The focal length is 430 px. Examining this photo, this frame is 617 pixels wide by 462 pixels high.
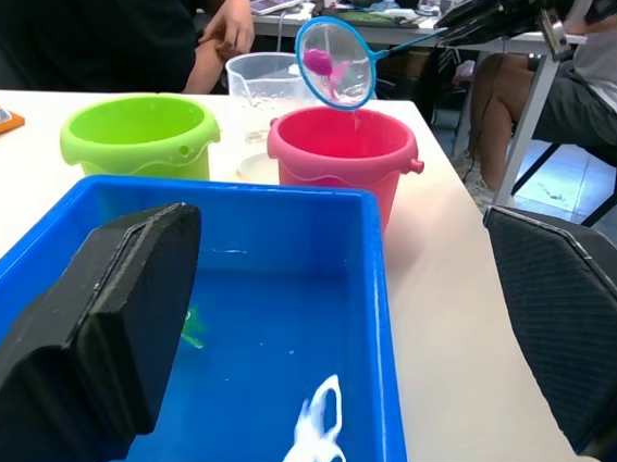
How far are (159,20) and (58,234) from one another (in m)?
0.768

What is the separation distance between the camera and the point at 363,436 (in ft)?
0.578

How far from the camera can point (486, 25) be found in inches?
13.83

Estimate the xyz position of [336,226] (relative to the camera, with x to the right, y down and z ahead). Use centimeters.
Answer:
(1.9, -0.3, 30.0)

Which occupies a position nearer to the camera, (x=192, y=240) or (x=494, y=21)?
(x=192, y=240)

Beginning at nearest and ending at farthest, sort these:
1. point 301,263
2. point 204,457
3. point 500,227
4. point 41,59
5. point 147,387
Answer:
1. point 147,387
2. point 500,227
3. point 204,457
4. point 301,263
5. point 41,59

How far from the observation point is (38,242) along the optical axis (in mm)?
241

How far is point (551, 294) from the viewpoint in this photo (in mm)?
74

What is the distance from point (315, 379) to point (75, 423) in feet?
0.655

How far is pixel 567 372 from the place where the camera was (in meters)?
0.070

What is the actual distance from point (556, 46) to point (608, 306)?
352 mm

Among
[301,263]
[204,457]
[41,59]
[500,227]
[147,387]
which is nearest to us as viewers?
[147,387]

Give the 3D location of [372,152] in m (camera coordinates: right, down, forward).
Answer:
(0.057, -0.070, 0.386)

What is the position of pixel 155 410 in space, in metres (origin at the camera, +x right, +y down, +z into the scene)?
(-0.026, 0.030, 0.070)

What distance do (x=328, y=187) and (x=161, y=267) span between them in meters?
0.235

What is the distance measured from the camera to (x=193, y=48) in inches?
36.86

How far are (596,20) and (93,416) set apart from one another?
0.431 metres

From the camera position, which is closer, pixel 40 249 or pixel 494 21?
pixel 40 249

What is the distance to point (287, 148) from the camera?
31.2 cm

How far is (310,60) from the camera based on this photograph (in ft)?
1.166

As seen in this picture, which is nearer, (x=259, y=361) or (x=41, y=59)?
(x=259, y=361)

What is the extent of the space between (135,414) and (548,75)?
1384 millimetres

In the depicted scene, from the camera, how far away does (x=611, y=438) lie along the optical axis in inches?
2.46
